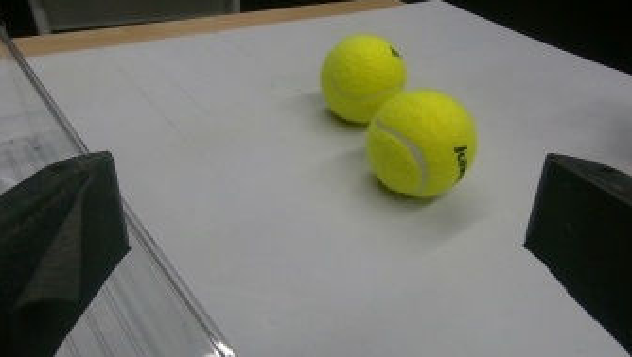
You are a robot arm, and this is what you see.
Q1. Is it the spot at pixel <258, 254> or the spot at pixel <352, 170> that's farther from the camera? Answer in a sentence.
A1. The farther one is the spot at pixel <352, 170>.

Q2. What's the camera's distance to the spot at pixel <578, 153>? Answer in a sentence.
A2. It's about 34.7 cm away.

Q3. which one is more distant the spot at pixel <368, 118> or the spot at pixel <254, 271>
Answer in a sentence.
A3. The spot at pixel <368, 118> is the farther one.

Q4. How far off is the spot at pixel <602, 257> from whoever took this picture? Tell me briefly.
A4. About 7.3 cm from the camera.

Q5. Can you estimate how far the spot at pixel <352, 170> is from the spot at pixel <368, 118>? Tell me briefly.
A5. roughly 5.4 cm

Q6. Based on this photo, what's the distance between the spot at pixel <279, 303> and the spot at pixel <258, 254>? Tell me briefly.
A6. Somewhere around 3.2 cm.

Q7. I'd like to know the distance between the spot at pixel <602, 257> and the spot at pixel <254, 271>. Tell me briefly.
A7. Looks like 16.0 cm.

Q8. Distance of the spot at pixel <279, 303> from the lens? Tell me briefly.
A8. 19.4 cm or so.

